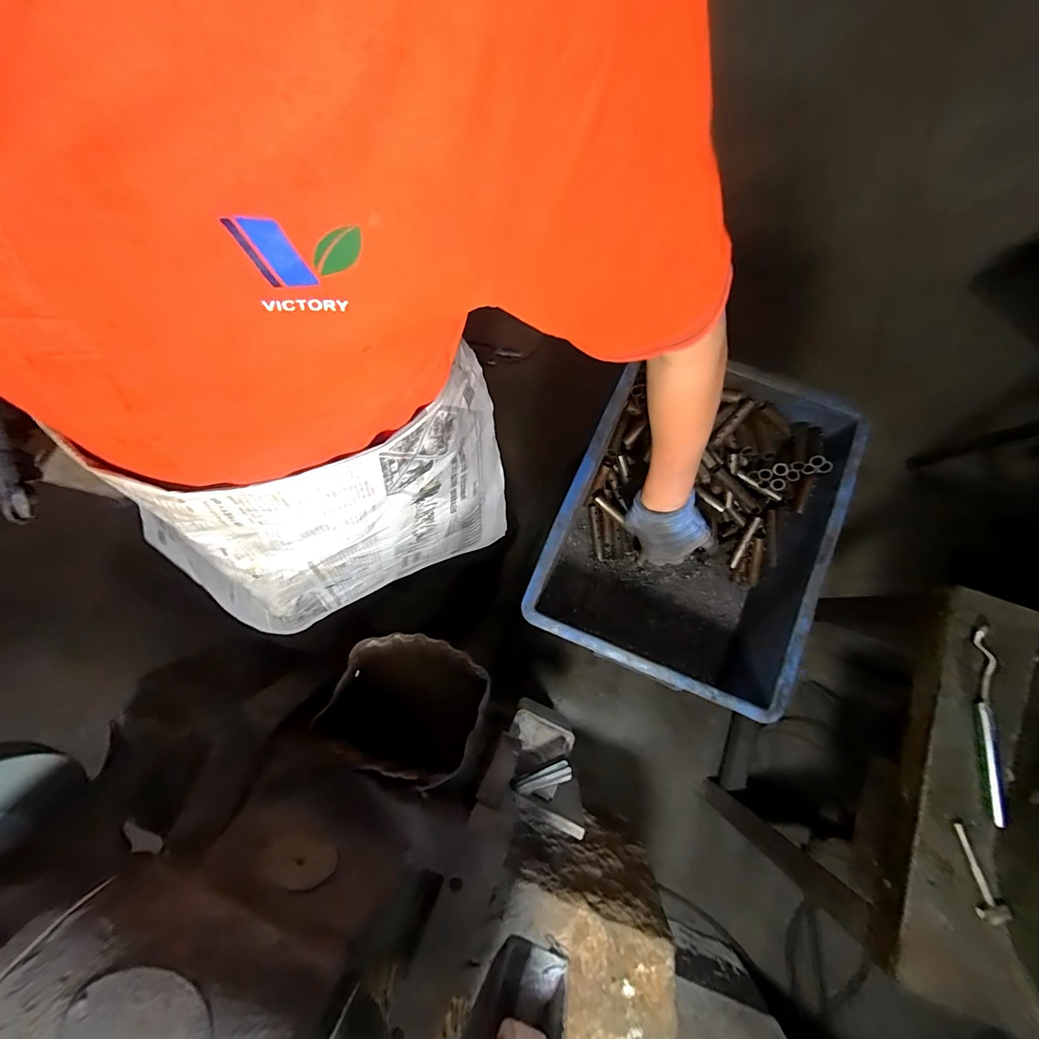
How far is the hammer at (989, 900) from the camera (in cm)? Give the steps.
Edge pixels: (951, 821), (1005, 924)
True span across the line of sight ≈ 14.3 cm
Span in the image = √((1005 - 951)² + (924 - 821)²) = 116 px
Focal length ≈ 450 px
Depth = focal length × true span / span in the image = 450 × 14.3 / 116 = 55.5 cm
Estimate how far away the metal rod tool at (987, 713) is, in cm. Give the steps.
Edge pixels: (980, 623), (994, 827)
True span across the line of sight ≈ 26.7 cm
Span in the image = √((994 - 980)² + (827 - 623)²) = 204 px
Depth = focal length × true span / span in the image = 450 × 26.7 / 204 = 58.9 cm
